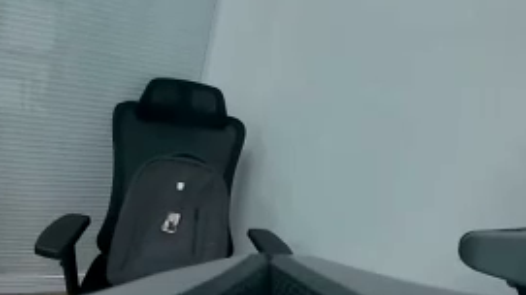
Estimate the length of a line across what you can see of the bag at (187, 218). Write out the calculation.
True span ~ 34.3 cm
Opposite edges: (119, 218), (228, 218)
Span in the image = 228 - 119 = 109 px
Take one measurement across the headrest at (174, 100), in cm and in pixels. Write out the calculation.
True span ~ 32.9 cm
Opposite edges: (141, 97), (224, 106)
Span in the image = sqrt((224 - 141)**2 + (106 - 97)**2) = 83 px
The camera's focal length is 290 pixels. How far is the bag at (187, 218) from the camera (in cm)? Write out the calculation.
Distance from the camera = focal length * true span / span in the image = 290 * 34.3 / 109 = 91.3 cm
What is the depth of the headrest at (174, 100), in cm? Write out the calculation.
Distance from the camera = focal length * true span / span in the image = 290 * 32.9 / 83 = 115.0 cm
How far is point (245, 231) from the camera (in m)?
1.444
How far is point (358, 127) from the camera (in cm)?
97.7
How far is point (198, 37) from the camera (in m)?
1.274
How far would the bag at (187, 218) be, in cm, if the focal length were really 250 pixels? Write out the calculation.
Distance from the camera = focal length * true span / span in the image = 250 * 34.3 / 109 = 78.7 cm
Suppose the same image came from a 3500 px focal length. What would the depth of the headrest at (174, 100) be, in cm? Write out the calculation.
Distance from the camera = focal length * true span / span in the image = 3500 * 32.9 / 83 = 1387.3 cm
